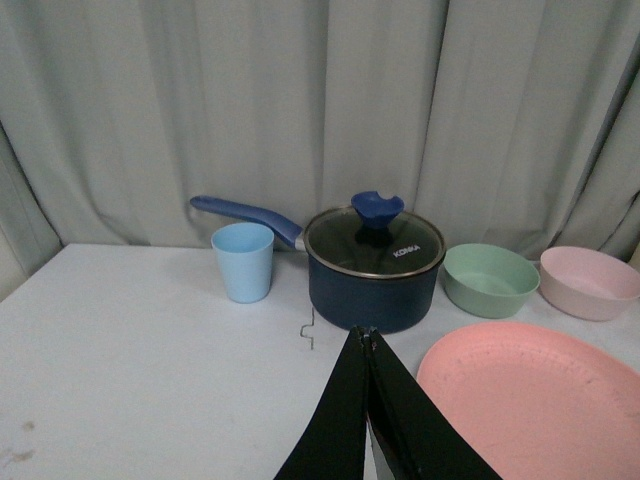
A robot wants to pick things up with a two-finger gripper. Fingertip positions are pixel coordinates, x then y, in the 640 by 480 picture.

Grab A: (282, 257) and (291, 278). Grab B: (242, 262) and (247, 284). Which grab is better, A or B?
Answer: B

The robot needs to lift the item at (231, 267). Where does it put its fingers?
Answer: [[209, 274], [282, 264]]

